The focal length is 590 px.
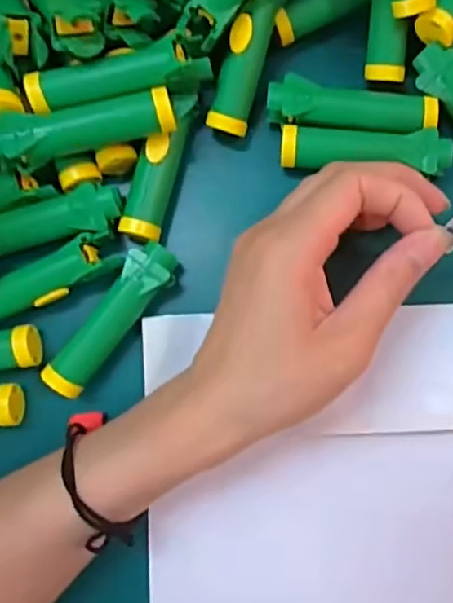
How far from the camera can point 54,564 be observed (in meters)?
0.270

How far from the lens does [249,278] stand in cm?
23.1

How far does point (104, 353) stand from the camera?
287 millimetres

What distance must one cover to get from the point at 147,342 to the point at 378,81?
171mm

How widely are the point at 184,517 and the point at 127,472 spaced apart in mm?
68

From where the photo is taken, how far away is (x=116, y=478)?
24.1cm

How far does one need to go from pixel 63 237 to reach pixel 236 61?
0.115 m

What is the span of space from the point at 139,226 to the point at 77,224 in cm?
2.7

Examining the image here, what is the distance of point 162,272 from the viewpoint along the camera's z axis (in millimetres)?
278

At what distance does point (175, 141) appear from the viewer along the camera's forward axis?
29.1 cm

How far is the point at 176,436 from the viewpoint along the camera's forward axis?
9.43 inches

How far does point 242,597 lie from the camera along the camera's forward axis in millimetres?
306

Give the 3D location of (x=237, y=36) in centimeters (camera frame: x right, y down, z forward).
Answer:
(0.7, -12.1, 27.5)

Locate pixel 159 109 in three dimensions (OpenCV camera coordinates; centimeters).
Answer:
(-2.8, -8.5, 27.1)

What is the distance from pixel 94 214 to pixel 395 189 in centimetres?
13.7

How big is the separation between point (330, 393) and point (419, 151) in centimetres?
12.6

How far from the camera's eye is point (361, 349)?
0.227m

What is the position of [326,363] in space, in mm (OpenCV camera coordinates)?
(40, 24, 225)
